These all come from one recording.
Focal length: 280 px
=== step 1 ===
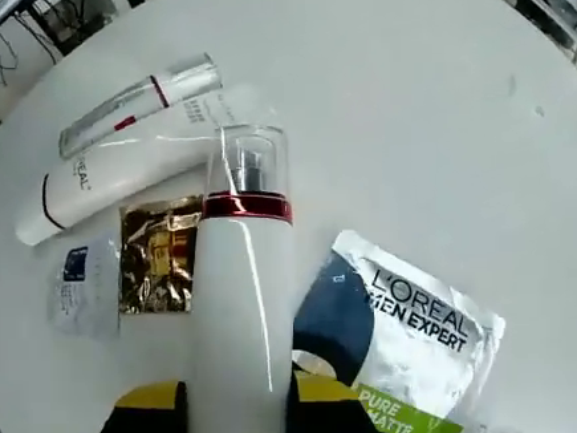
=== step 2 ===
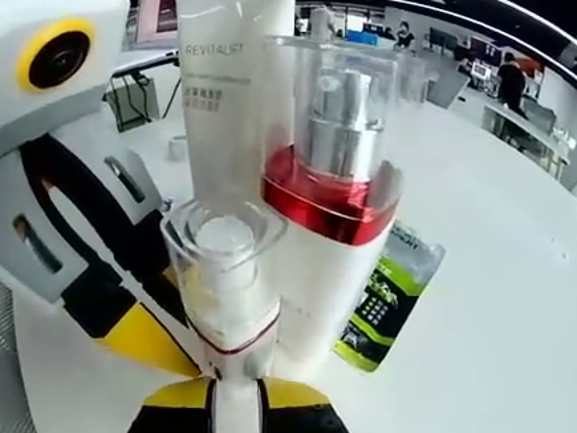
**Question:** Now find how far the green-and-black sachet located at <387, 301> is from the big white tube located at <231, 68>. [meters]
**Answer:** 0.184

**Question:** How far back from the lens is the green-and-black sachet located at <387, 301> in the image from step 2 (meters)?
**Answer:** 0.197

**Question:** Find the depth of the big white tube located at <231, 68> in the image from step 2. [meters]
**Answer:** 0.082

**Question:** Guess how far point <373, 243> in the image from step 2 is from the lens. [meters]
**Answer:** 0.079

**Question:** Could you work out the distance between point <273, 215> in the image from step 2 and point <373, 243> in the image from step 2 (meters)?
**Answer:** 0.030

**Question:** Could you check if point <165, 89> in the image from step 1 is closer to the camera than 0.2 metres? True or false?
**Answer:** true

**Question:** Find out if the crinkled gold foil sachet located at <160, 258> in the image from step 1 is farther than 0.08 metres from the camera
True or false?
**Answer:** true

